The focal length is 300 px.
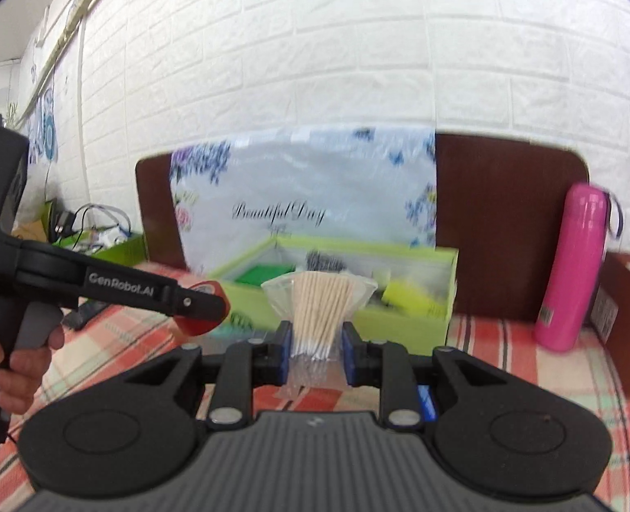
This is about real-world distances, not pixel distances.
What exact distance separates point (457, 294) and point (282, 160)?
0.316m

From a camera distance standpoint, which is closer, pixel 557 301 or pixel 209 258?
pixel 557 301

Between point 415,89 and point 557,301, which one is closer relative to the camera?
point 557,301

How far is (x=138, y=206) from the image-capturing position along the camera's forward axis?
675 millimetres

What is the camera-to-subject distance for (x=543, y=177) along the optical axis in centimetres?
28.6

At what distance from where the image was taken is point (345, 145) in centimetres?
38.7

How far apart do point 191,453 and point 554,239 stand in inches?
16.57

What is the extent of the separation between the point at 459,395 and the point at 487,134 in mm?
367

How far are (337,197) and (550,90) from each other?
1.113 feet

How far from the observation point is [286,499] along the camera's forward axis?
0.118 ft

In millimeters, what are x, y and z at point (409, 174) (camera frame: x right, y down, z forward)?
(120, -103, 364)

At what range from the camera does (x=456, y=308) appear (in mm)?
394

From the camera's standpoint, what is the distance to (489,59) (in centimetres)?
28.0

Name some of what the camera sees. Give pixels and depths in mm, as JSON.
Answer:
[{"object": "red tape", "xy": [198, 326], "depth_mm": 172}, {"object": "green box", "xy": [412, 323], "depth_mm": 249}, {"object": "brown headboard", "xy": [506, 219], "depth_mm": 325}]

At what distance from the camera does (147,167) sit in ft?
1.943

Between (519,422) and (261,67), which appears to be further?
(261,67)

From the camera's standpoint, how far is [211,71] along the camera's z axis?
1.499ft

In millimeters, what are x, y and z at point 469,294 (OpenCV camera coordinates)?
(212, 53, 378)
